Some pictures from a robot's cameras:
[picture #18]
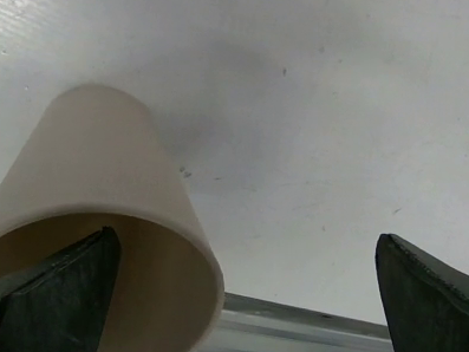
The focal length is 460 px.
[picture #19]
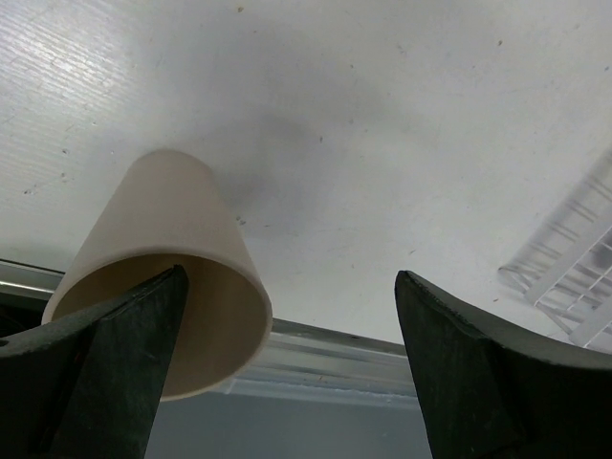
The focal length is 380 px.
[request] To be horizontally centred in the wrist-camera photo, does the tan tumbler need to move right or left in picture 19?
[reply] right
